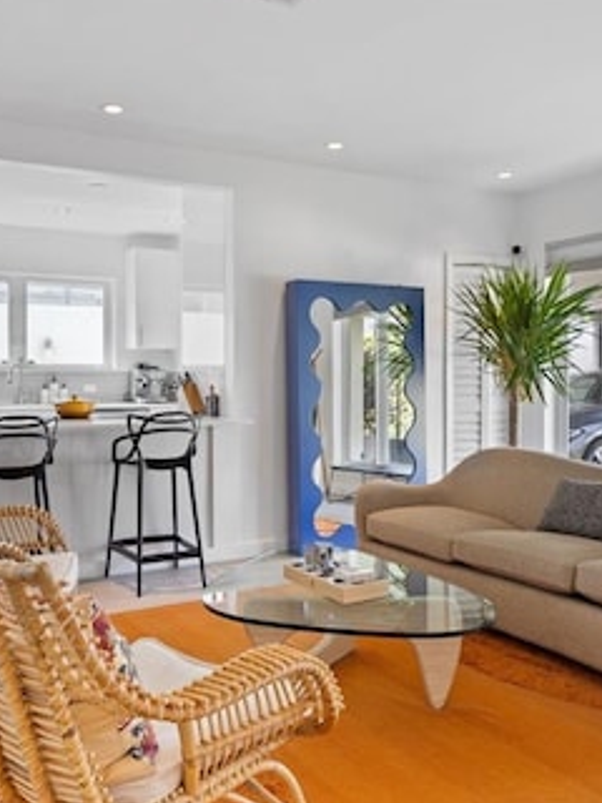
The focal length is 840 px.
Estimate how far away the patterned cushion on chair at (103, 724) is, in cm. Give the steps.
Opposite edges: (77, 595), (135, 781)
True size ~ 40.3 cm
Size in the image = sqrt((135 - 77)**2 + (781 - 595)**2) = 195 px
Depth = focal length * true size / size in the image = 840 * 40.3 / 195 = 173.6 cm
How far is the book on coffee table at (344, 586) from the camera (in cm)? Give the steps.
Opposite edges: (285, 577), (389, 591)
True size ~ 39.1 cm
Size in the image = sqrt((389 - 285)**2 + (591 - 577)**2) = 105 px
Depth = focal length * true size / size in the image = 840 * 39.1 / 105 = 312.8 cm
